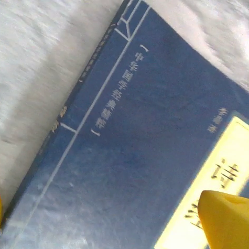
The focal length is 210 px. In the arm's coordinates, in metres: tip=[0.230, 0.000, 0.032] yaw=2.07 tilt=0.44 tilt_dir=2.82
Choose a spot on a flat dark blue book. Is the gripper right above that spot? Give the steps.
Flat dark blue book: at (145, 136)
Going straight down, the gripper lands at: (94, 197)
Error right in the image ≈ 0.026 m
Error up in the image ≈ 0.028 m
Image right, in the arm's axes = (cos(yaw), sin(yaw)) = (cos(2.07), sin(2.07)) = (-0.479, 0.878)
Image up, in the arm's axes = (-sin(yaw), cos(yaw)) = (-0.878, -0.479)
Move = error right × image right + error up × image up = 0.026 × (-0.479, 0.878) + 0.028 × (-0.878, -0.479) = (-0.037, 0.009) m
Target = tip + move = (0.230, 0.000) + (-0.037, 0.009) = (0.193, 0.009) m
Distance to move = √((-0.037)² + 0.009²) = 0.038 m
Lined up (within 0.02 m)? 0.038 ≥ 0.02, so no
